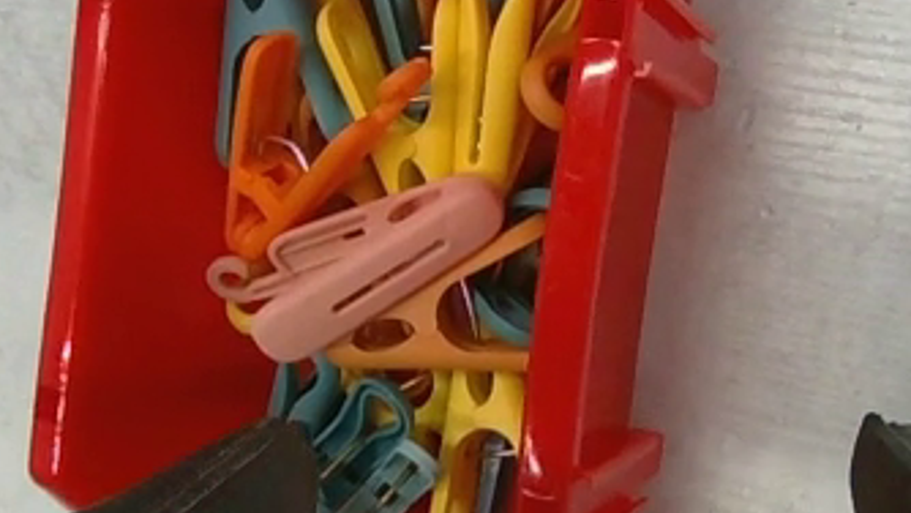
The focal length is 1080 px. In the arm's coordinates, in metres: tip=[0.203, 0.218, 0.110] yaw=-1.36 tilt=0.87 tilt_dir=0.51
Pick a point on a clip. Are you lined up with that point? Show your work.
Clip: at (361, 257)
Spot straight below the gripper: (726, 351)
Offset right in the picture: about -0.065 m
Offset up in the picture: about 0.023 m
Picture right, in the arm's axes = (cos(yaw), sin(yaw)) = (cos(-1.36), sin(-1.36)) = (0.209, -0.978)
Picture up, in the arm's axes = (-sin(yaw), cos(yaw)) = (0.978, 0.209)
Move = offset right * picture right + offset up * picture up = -0.065 * (0.209, -0.978) + 0.023 * (0.978, 0.209) = (0.009, 0.068) m
New position = tip + move = (0.203, 0.218) + (0.009, 0.068) = (0.212, 0.286) m
Distance to move = sqrt(0.009^2 + 0.068^2) = 0.069 m
Lined up (within 0.02 m)? 0.069 >= 0.02, so no
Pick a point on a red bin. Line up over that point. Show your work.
Red bin: at (148, 377)
Spot straight below the gripper: (726, 351)
Offset right in the picture: about -0.123 m
Offset up in the picture: about -0.005 m
Picture right, in the arm's axes = (cos(yaw), sin(yaw)) = (cos(-1.36), sin(-1.36)) = (0.209, -0.978)
Picture up, in the arm's axes = (-sin(yaw), cos(yaw)) = (0.978, 0.209)
Move = offset right * picture right + offset up * picture up = -0.123 * (0.209, -0.978) + (-0.005) * (0.978, 0.209) = (-0.031, 0.119) m
New position = tip + move = (0.203, 0.218) + (-0.031, 0.119) = (0.172, 0.337) m
Distance to move = sqrt((-0.031)^2 + 0.119^2) = 0.123 m
Lined up before moving (within 0.02 m)? 0.123 >= 0.02, so no
